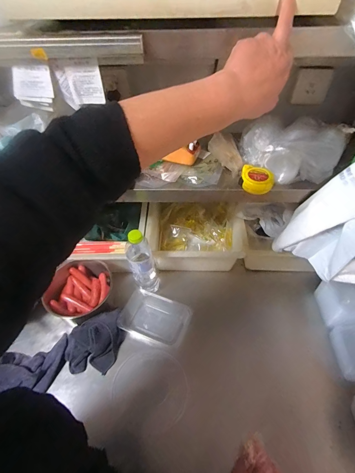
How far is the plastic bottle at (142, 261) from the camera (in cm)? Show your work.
Endpoints: (131, 230), (152, 292)
Physical size ≈ 17.0 cm
Apparent size = √((152 - 131)² + (292 - 230)²) = 65 px
Focal length ≈ 270 px
Distance from the camera = focal length · physical size / apparent size = 270 · 17.0 / 65 = 70.6 cm
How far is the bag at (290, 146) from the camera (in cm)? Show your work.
Endpoints: (239, 144), (345, 148)
Physical size ≈ 24.4 cm
Apparent size = √((345 - 239)² + (148 - 144)²) = 106 px
Distance from the camera = focal length · physical size / apparent size = 270 · 24.4 / 106 = 62.2 cm
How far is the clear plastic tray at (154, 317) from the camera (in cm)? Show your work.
Endpoints: (122, 309), (186, 331)
Physical size ≈ 17.7 cm
Apparent size = √((186 - 122)² + (331 - 309)²) = 68 px
Distance from the camera = focal length · physical size / apparent size = 270 · 17.7 / 68 = 70.3 cm
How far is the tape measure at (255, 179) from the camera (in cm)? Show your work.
Endpoints: (240, 178), (274, 178)
Physical size ≈ 7.5 cm
Apparent size = 274 - 240 = 34 px
Distance from the camera = focal length · physical size / apparent size = 270 · 7.5 / 34 = 59.6 cm
